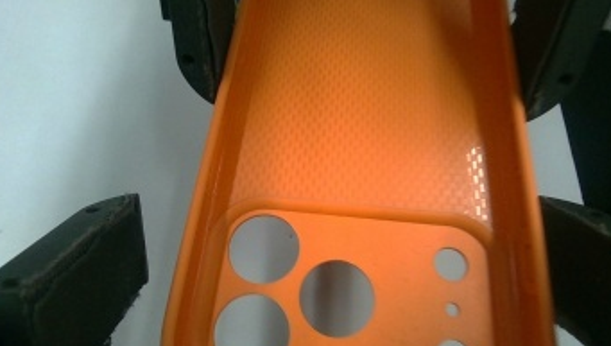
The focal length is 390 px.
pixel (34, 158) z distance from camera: 18.0cm
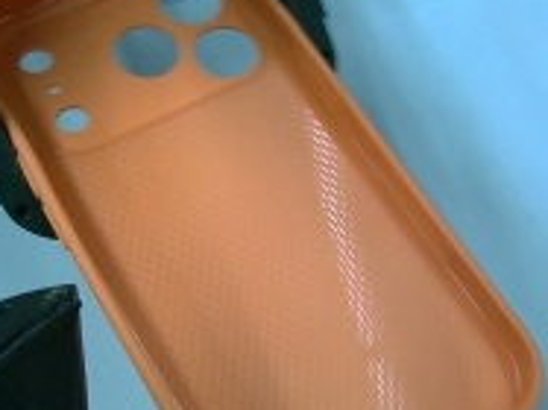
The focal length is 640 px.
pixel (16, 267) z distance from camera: 23.4cm
